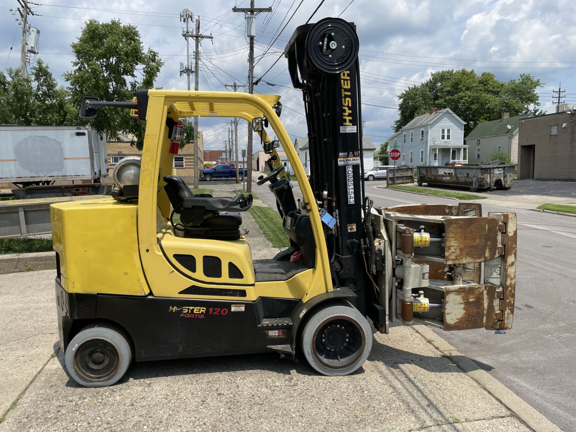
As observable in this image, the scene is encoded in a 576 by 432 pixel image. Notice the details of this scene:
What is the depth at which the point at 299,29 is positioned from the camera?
4062 mm

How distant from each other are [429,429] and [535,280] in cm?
520

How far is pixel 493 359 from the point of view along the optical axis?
4.35 meters

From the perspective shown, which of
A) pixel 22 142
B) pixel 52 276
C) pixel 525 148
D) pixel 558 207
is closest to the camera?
pixel 52 276

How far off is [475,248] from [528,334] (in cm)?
196

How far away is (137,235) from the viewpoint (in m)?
3.50

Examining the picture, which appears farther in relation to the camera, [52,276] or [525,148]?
[525,148]

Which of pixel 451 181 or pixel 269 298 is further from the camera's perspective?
pixel 451 181

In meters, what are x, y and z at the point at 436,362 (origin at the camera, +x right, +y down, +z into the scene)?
(1.46, 1.44, 4.14)

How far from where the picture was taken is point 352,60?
3.87 meters

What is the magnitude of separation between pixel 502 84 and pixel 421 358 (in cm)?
7550

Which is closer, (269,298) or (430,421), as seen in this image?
(430,421)

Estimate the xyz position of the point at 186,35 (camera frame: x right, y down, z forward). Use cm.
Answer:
(-765, -1361, 3172)

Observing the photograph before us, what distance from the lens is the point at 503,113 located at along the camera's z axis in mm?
58906

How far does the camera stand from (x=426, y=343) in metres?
4.63

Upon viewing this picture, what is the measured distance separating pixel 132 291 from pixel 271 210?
1330cm

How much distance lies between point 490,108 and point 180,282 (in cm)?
7336

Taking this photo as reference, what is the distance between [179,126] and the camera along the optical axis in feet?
13.8

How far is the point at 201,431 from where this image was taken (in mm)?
3020

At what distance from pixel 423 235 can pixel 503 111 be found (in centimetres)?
7242

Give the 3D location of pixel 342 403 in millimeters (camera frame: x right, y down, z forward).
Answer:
(438, 1497, 3367)

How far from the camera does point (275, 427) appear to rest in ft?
10.0

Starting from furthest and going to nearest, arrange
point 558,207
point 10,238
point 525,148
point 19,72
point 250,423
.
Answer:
point 525,148 → point 19,72 → point 558,207 → point 10,238 → point 250,423
